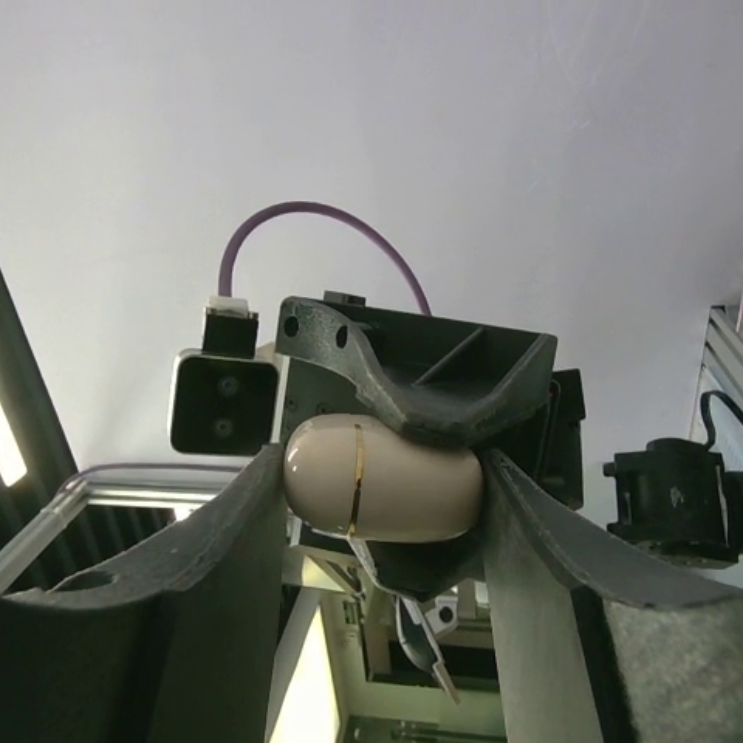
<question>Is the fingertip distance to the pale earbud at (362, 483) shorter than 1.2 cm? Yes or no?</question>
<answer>no</answer>
